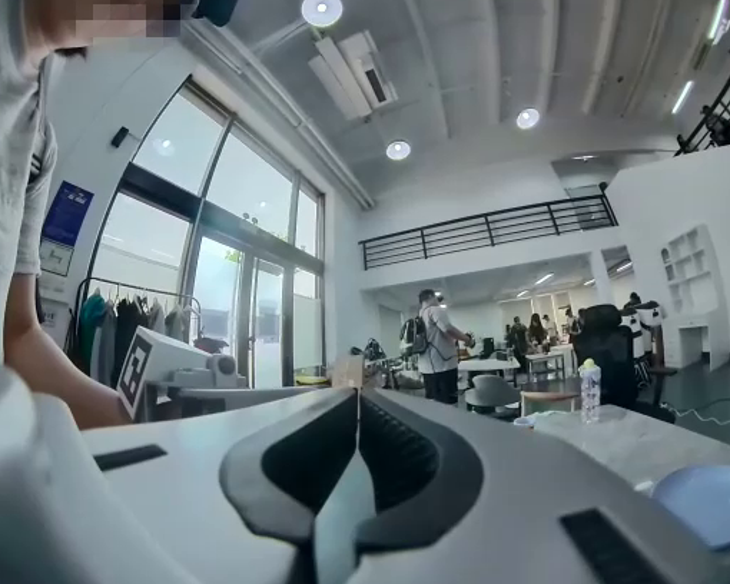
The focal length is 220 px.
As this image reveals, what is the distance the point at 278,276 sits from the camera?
10.858 ft

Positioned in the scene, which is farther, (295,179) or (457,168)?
(457,168)

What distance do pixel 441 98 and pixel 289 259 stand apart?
4.87 meters

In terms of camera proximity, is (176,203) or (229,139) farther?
(229,139)

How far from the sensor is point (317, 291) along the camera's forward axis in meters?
4.35

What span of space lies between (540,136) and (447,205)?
3.33 m

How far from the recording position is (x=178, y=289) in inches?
74.14

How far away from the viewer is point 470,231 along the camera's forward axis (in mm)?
4556

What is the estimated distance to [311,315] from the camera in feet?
13.06

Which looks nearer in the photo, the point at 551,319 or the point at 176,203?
the point at 176,203

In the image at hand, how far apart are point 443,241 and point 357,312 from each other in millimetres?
2609

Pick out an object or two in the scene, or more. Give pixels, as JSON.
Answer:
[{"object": "plate", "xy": [709, 501]}]

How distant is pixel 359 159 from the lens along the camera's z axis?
17.112 feet

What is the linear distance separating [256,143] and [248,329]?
10.101 ft

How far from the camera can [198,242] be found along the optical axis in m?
2.09

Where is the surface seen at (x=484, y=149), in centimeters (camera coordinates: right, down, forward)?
(313.2, -366.7, 454.5)

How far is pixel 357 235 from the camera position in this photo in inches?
216.85

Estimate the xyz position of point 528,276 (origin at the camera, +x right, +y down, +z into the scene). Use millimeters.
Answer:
(4347, -356, 4936)
